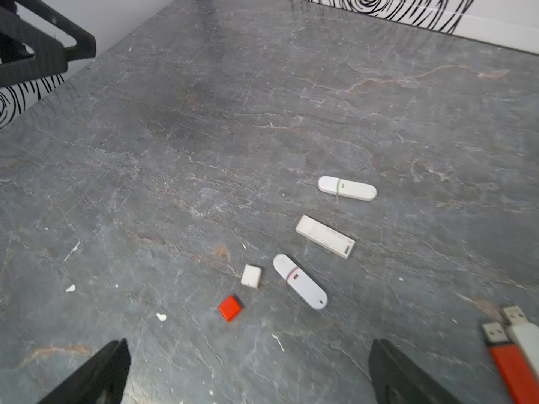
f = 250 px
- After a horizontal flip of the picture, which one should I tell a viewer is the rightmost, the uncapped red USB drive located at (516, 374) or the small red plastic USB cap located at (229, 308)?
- the small red plastic USB cap
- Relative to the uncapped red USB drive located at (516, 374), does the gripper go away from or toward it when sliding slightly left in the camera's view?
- away from
